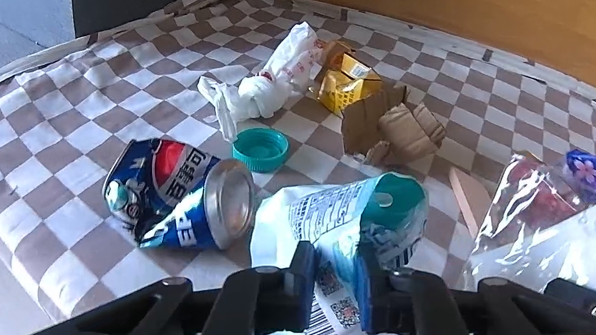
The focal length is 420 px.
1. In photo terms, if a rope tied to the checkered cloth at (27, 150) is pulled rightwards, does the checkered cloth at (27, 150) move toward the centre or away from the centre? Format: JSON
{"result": "toward the centre"}
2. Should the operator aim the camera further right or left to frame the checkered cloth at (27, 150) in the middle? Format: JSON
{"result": "left"}
